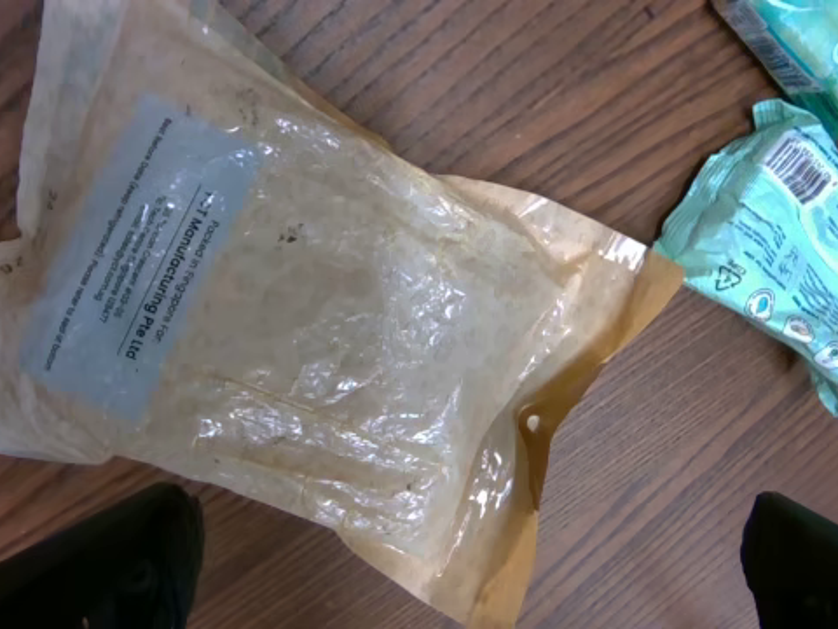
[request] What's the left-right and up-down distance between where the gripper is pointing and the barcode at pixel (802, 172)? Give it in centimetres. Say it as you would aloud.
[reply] twelve centimetres right / three centimetres up
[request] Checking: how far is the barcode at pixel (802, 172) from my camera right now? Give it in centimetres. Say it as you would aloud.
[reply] twenty centimetres
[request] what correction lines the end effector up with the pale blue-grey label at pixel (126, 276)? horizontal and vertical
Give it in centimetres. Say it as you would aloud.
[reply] eight centimetres left / two centimetres up
